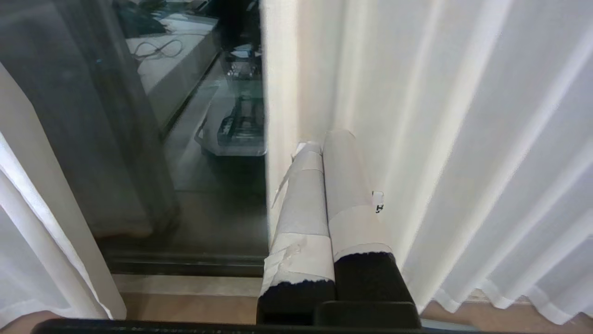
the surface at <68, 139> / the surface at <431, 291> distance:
1.229 m
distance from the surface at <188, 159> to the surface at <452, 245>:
0.816 m
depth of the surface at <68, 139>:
0.827 m
